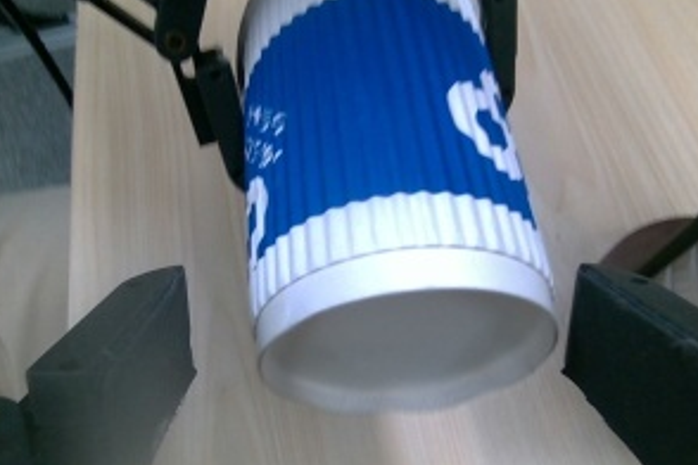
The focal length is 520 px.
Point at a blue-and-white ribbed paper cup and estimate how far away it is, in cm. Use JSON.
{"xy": [402, 309], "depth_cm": 9.1}
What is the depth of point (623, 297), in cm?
8.2
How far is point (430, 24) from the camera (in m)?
0.114
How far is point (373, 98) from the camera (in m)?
0.103
